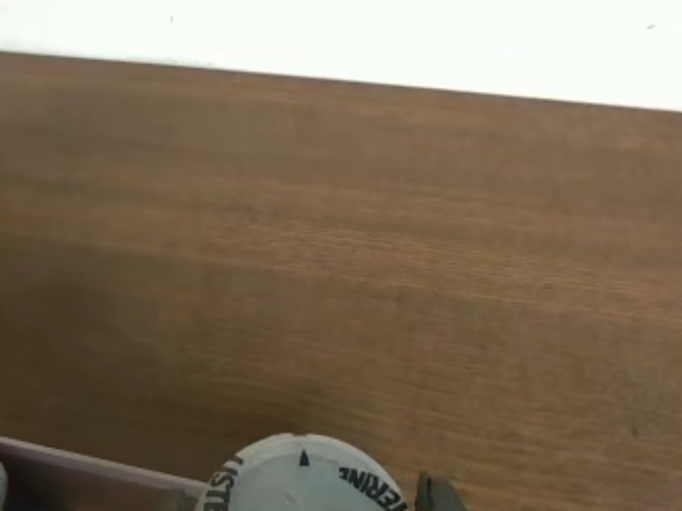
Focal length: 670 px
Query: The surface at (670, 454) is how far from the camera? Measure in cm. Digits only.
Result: 28.8
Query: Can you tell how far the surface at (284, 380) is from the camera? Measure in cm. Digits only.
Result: 30.2
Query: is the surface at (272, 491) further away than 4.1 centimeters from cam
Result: yes
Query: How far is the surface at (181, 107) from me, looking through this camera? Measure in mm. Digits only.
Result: 409
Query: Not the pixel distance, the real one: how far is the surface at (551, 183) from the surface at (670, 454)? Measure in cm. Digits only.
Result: 15.1
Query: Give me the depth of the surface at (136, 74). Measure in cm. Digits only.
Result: 42.7
